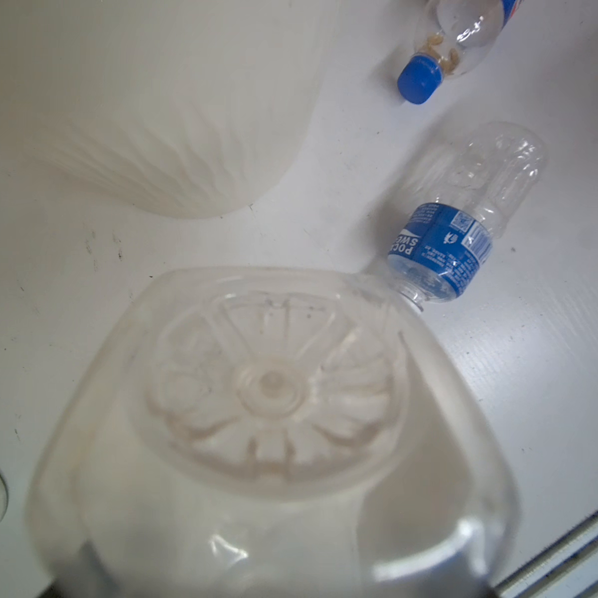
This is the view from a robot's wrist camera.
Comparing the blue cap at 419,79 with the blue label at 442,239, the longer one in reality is the blue label.
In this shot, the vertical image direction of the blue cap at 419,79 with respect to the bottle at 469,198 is up.
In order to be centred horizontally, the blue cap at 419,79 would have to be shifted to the left.
